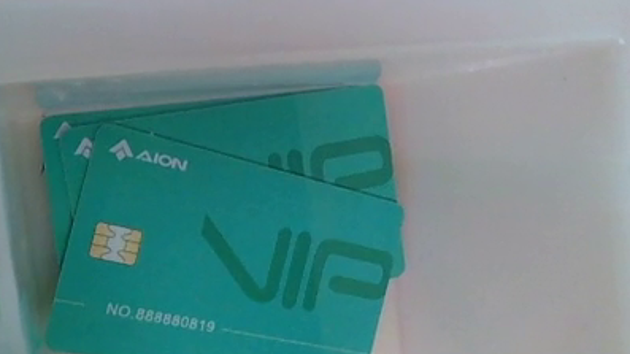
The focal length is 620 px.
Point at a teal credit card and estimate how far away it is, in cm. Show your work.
Position in the image: (215, 262)
Edges: (72, 233), (380, 310)
Span in the image = sqrt((380 - 72)^2 + (310 - 233)^2) = 317 px
Physical span: about 8.5 cm
Distance from the camera = focal length * physical span / span in the image = 620 * 8.5 / 317 = 16.6 cm
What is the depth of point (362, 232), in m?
0.169
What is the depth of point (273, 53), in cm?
8.7
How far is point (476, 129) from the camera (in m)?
0.143
